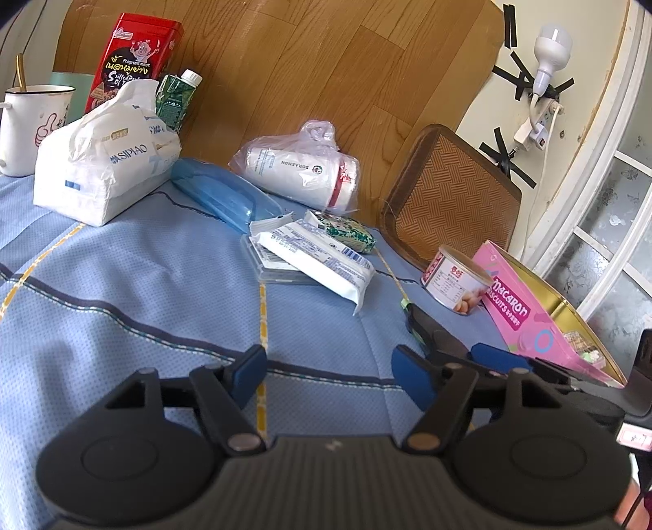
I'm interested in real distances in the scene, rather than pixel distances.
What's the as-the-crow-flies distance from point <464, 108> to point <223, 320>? 58.5 centimeters
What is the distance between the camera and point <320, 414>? 15.2 centimeters
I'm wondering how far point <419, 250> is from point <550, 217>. 48.6 centimeters
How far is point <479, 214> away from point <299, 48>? 48.5 centimeters
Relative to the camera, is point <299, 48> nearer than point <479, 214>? yes
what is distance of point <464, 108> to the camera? 49.3 centimeters
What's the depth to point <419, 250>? 54.3 centimeters
